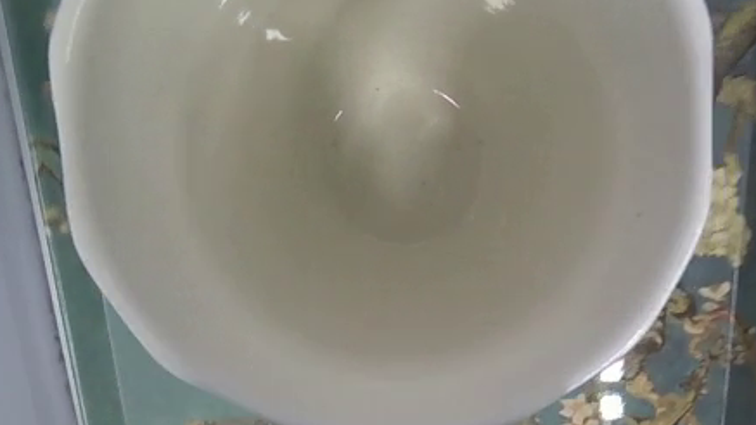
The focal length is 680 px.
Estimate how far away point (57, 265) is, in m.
0.294
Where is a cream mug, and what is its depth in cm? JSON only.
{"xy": [386, 116], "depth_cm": 11.4}
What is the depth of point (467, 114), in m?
0.111
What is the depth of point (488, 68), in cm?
10.5
